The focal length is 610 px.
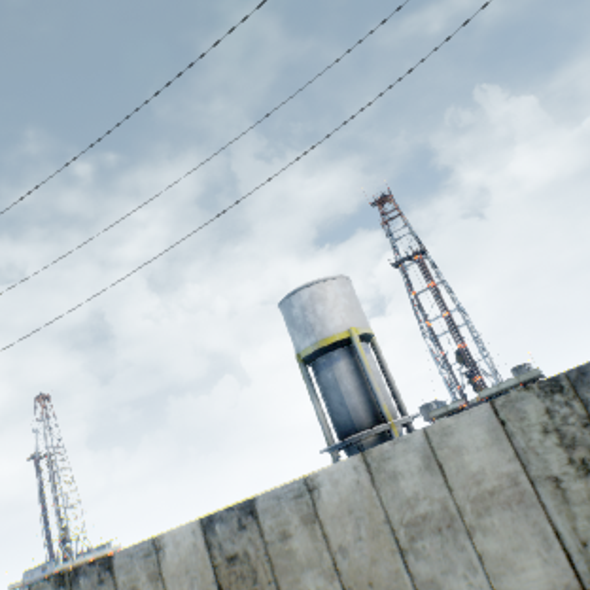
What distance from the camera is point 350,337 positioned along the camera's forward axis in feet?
101

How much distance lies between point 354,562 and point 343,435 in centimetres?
1956

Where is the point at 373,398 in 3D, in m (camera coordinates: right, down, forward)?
(3.64, 4.66, 30.46)

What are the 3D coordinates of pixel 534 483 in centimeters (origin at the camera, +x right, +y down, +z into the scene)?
(361, 276, 1007)

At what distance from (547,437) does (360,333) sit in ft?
69.3

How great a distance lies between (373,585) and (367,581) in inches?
4.1

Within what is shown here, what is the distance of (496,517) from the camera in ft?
33.7

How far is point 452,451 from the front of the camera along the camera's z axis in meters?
10.6

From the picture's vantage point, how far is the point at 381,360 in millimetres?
32723

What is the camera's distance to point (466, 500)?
1048 centimetres

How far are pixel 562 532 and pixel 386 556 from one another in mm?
2803

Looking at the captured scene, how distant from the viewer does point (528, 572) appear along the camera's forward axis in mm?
10014

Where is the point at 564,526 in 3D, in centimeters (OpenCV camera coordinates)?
(393, 330, 985)

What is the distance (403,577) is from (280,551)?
7.41 feet

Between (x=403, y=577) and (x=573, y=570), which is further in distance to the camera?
(x=403, y=577)

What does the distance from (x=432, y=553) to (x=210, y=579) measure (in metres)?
4.35

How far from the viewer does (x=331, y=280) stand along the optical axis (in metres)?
31.8

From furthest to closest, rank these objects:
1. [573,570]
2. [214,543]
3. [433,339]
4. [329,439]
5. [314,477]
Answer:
[433,339] → [329,439] → [214,543] → [314,477] → [573,570]

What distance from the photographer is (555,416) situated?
10006 millimetres

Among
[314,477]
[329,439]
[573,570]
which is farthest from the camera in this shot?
[329,439]

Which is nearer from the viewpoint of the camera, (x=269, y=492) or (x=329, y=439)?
(x=269, y=492)

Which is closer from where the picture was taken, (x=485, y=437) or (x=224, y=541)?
(x=485, y=437)

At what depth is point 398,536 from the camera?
35.8 ft
